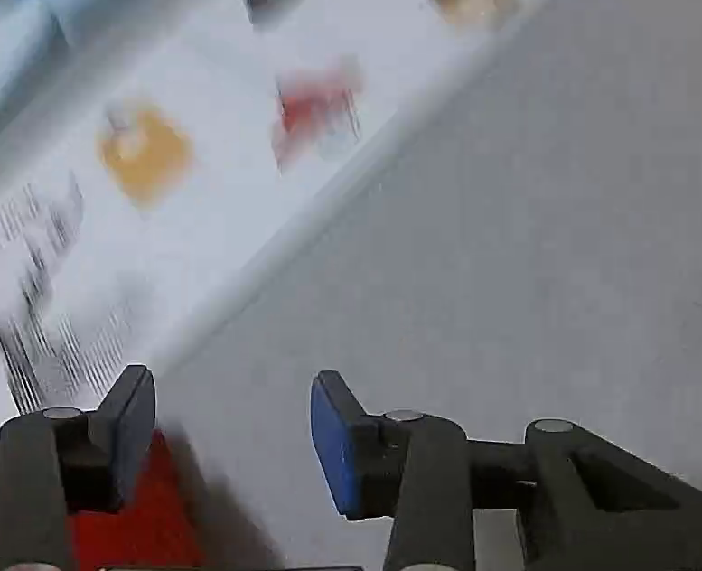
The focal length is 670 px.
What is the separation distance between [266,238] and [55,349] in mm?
164

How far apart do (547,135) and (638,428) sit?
0.532ft

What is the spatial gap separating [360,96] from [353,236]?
10.8cm

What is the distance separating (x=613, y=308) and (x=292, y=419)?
0.514 ft

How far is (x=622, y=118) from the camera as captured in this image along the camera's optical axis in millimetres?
326

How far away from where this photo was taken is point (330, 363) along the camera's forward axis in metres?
0.328

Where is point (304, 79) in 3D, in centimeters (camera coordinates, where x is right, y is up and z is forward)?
(-3.0, 14.1, 45.1)

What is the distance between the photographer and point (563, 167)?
1.075 ft

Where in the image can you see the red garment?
[163, 509]

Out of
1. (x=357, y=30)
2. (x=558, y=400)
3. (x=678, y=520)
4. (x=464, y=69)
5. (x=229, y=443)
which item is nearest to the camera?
(x=678, y=520)

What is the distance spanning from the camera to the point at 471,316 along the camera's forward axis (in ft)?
1.018

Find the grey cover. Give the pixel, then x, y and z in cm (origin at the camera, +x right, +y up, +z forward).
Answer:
(643, 207), at (13.9, 3.4, 29.8)

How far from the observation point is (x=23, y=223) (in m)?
0.514

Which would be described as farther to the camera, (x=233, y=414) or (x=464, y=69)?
(x=464, y=69)

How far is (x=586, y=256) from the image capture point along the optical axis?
299 mm

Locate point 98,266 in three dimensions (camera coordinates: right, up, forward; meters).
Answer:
(-0.174, 0.012, 0.445)

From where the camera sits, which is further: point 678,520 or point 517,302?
point 517,302

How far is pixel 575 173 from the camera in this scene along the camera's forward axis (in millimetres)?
323

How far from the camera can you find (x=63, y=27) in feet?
2.119
